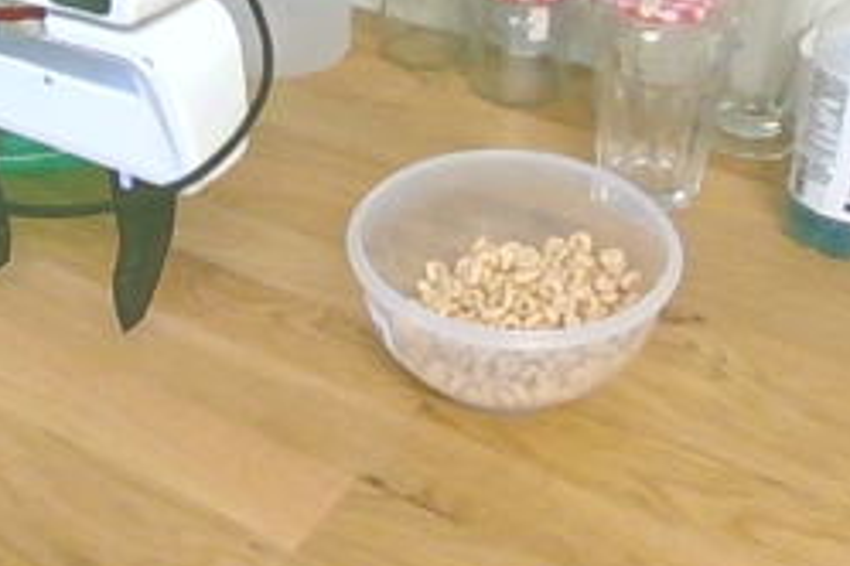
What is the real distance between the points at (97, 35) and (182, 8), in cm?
3.5
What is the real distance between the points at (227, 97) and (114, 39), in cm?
5.3
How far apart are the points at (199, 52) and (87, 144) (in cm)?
7.6
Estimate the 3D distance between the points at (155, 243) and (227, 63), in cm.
10.9
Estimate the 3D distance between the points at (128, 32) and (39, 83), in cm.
7.3
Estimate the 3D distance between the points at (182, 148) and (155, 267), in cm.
10.2
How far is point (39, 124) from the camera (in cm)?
57.1
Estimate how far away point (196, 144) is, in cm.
52.6
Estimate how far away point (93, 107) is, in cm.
54.9
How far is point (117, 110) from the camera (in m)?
0.542
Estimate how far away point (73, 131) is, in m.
0.562
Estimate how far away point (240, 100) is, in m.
0.546
